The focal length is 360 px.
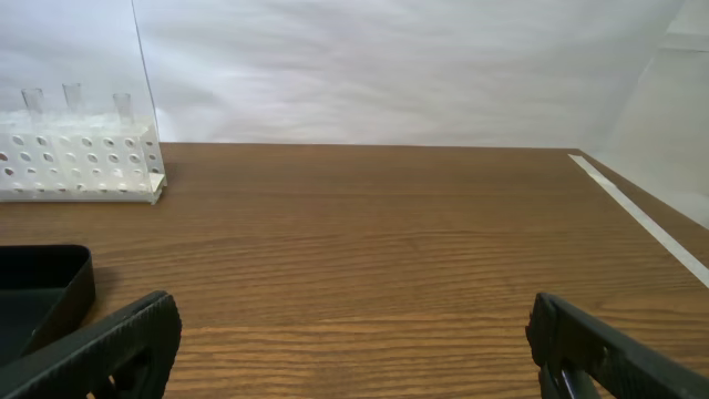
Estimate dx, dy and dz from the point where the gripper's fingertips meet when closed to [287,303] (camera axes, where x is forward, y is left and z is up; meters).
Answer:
(0.225, 0.061, -0.060)

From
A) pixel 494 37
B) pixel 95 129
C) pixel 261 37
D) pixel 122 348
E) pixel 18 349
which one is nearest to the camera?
pixel 122 348

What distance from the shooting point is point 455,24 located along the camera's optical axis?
0.555m

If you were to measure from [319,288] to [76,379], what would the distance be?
282 mm

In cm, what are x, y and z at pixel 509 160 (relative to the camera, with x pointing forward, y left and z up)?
(63.7, -27.2, 7.6)

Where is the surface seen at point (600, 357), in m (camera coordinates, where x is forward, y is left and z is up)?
(0.069, -0.047, -0.030)

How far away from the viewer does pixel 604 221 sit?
0.486 metres

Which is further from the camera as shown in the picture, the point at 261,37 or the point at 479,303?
the point at 261,37

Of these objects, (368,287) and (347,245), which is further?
(347,245)

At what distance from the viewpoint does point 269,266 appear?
0.362 meters

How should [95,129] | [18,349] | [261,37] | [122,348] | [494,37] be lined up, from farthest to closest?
[494,37], [261,37], [95,129], [18,349], [122,348]

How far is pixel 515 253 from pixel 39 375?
1.395 feet

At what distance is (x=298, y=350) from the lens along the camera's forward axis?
283mm

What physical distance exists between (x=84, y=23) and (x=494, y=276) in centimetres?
61.7

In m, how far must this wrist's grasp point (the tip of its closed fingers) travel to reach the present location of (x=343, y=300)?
0.241

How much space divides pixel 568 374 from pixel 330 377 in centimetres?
21.5

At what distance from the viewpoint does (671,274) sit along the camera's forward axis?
0.400m

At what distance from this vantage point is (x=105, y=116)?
1.400 feet

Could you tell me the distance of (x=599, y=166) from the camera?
64.6cm

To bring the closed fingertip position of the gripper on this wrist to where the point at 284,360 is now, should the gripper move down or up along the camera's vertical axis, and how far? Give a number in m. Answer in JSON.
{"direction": "down", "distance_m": 0.091}

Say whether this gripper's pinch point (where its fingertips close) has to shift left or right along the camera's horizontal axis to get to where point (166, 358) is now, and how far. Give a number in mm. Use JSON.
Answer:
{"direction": "left", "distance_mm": 49}

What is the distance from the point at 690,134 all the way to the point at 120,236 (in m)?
1.014

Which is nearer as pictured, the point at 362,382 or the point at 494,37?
the point at 362,382

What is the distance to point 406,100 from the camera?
61.3 centimetres

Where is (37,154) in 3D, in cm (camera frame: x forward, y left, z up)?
(39.3, 34.9, 5.3)

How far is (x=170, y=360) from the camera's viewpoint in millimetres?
94

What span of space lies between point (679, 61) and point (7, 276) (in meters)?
0.981
